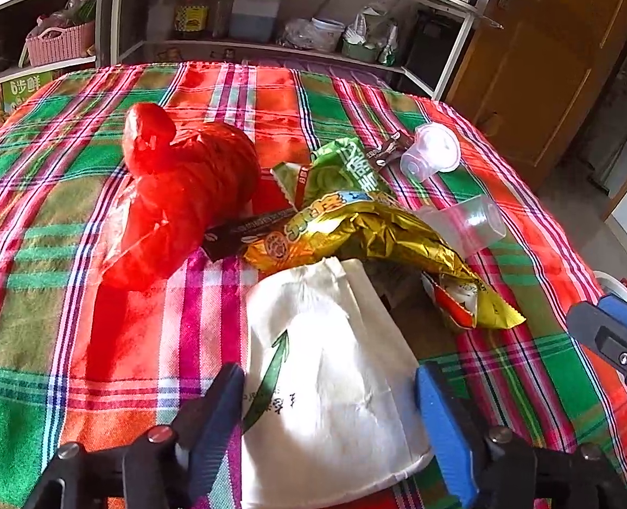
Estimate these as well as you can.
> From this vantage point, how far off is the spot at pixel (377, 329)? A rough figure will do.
11 cm or so.
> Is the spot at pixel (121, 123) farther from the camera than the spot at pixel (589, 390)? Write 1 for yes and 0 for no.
1
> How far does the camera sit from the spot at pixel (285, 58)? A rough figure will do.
That's 107 cm.
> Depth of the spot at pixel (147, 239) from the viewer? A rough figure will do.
That's 10 cm.
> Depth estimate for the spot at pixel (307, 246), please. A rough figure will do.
Around 13 cm.
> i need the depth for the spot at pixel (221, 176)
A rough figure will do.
I'd estimate 14 cm.
